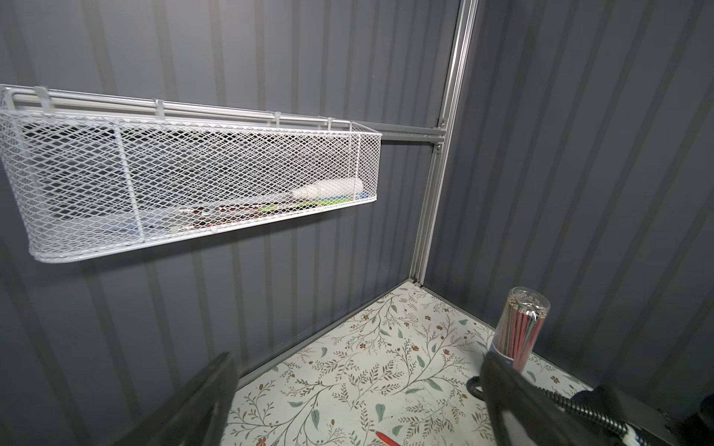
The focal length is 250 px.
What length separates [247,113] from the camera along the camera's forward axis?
0.350 m

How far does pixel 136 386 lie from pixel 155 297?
0.470 feet

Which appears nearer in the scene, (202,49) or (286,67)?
(202,49)

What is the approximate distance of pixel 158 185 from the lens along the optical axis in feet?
0.945

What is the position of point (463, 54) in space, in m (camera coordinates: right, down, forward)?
(0.279, -0.410, 0.655)

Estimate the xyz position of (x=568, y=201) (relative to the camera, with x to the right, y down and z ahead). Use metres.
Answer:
(0.475, -0.043, 0.561)

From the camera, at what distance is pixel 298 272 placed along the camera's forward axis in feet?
1.769

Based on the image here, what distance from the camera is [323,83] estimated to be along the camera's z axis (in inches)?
17.21

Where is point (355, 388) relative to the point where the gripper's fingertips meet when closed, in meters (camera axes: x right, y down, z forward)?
(-0.003, 0.260, 0.402)

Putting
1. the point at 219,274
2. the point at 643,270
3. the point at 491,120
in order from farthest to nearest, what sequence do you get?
the point at 491,120 → the point at 643,270 → the point at 219,274

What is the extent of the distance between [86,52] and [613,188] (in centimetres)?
83.4

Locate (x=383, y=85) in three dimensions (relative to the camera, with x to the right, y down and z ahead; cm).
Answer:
(5.8, -27.3, 53.7)

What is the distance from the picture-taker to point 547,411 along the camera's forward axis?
2.62 inches

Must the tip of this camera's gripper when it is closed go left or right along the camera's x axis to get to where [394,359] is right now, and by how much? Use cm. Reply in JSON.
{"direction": "right", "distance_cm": 8.5}

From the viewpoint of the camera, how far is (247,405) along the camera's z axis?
0.450m

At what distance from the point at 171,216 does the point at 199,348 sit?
28.0 cm

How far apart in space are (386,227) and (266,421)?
1.575ft

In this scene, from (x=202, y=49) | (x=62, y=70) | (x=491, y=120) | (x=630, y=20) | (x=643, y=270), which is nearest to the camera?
(x=62, y=70)

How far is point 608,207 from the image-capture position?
51.5 cm

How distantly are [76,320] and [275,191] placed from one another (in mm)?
285

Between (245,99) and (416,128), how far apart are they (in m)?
0.417

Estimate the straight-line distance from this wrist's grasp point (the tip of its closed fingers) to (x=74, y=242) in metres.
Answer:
0.274

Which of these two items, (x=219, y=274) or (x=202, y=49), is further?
(x=219, y=274)

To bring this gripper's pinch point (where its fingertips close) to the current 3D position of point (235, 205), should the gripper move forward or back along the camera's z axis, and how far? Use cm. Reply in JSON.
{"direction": "forward", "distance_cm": 24.6}

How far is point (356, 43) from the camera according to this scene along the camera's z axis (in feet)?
1.503

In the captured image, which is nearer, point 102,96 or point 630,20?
point 102,96

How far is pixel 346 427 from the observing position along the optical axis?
1.416ft
